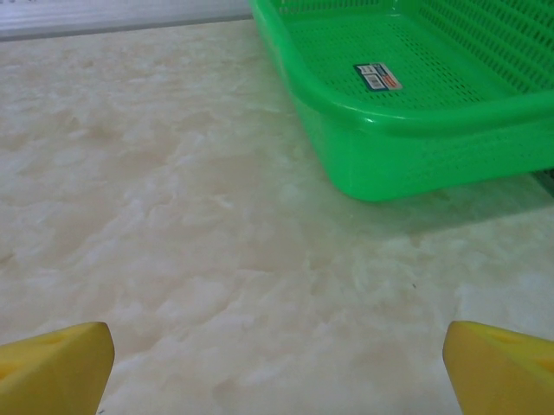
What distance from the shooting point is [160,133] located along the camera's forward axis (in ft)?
0.978

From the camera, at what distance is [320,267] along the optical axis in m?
0.211

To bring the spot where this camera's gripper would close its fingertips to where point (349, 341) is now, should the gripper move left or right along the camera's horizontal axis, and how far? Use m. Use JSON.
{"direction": "right", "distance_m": 0.038}

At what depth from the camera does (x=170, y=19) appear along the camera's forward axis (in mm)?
458

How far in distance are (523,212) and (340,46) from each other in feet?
0.879

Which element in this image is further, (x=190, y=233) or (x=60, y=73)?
(x=60, y=73)

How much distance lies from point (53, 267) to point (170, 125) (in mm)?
153

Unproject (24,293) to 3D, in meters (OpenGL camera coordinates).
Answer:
(-0.151, -0.049, -0.201)

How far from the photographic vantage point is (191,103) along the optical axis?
32.8 cm

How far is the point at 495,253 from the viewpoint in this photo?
0.215 m

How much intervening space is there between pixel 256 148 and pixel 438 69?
22.5cm

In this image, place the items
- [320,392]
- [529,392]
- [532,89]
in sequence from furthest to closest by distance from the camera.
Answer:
[532,89] > [320,392] > [529,392]

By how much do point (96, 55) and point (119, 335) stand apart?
35.0 centimetres

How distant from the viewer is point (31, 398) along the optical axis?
6.4 centimetres

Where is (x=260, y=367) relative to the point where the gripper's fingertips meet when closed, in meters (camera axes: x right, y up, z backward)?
(-0.009, -0.044, -0.080)

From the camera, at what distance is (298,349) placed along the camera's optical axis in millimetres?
179

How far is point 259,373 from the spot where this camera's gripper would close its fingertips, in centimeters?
9.2

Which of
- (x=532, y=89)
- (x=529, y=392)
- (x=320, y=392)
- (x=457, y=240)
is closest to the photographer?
(x=529, y=392)

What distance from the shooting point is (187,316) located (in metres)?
0.191

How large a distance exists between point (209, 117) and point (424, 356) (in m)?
0.255

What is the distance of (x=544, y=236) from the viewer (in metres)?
0.224

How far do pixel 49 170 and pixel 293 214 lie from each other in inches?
7.80

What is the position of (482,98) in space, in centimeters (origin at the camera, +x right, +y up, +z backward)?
(19.6, 10.7, -32.2)

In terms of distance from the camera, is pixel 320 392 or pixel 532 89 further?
pixel 532 89

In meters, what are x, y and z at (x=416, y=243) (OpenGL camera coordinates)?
(0.091, -0.021, -0.221)

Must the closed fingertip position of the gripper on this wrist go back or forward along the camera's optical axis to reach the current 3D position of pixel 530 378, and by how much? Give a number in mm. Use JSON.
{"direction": "back", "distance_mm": 29}

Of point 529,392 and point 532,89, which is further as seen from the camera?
point 532,89
